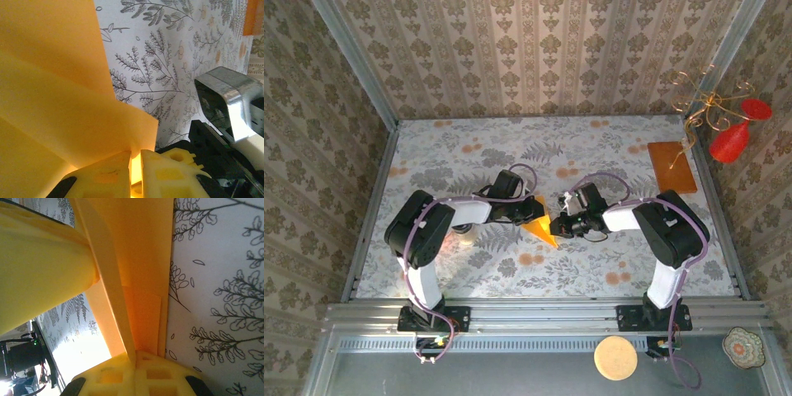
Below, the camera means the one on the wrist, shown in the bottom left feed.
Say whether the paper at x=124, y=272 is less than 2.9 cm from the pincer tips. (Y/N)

N.

